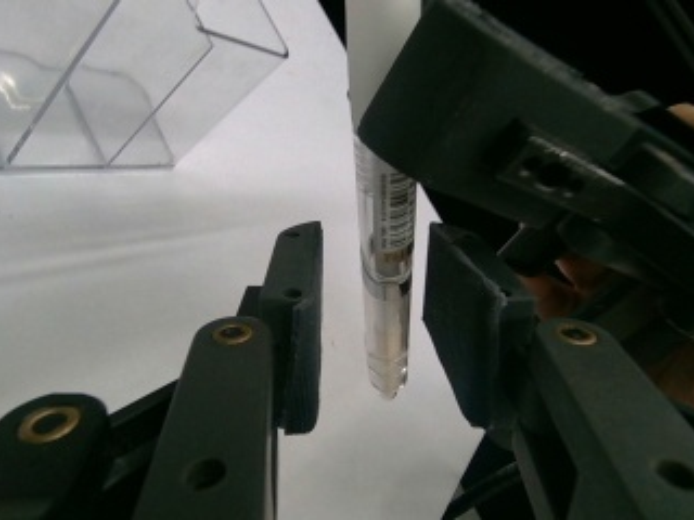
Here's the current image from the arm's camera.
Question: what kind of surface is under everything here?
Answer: a plain white surface

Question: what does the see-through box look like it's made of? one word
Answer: plastic

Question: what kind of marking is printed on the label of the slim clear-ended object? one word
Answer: barcode

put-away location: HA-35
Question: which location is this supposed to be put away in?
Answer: HA-35

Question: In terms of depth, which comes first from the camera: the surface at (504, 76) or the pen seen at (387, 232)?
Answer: The surface at (504, 76).

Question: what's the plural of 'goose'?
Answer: geese

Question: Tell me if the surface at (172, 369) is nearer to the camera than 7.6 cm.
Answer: No.

